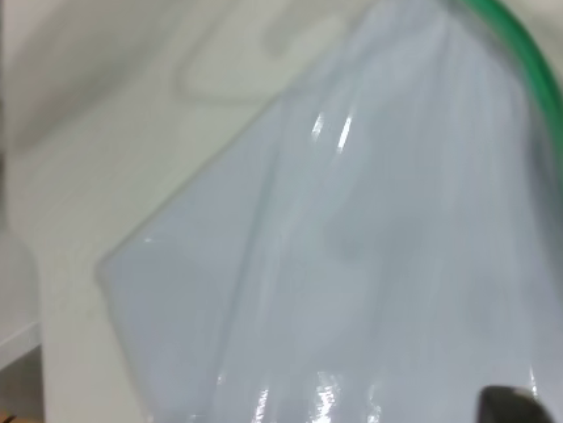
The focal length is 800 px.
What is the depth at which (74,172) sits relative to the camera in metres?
0.48

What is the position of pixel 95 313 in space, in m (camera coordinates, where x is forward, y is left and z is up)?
(0.417, 0.098, -0.053)

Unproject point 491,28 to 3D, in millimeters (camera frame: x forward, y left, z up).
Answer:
(336, -87, 76)

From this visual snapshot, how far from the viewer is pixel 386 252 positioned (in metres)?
0.32

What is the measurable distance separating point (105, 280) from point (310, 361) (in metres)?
0.15

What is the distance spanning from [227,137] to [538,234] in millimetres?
176

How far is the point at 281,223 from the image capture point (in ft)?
1.19

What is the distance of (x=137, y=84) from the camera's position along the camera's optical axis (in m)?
0.47

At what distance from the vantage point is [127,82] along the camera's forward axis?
1.581 feet

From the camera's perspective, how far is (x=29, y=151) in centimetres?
51.9

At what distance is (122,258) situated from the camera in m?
0.42

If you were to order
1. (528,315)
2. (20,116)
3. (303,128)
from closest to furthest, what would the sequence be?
(528,315), (303,128), (20,116)

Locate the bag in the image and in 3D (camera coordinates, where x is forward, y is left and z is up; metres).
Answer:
(385, 335), at (0.308, -0.040, -0.048)

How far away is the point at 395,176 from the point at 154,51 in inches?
8.10

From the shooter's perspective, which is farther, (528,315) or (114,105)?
(114,105)

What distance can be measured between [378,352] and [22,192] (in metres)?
0.29

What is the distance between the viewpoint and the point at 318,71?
387 mm

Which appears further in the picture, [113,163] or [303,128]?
[113,163]
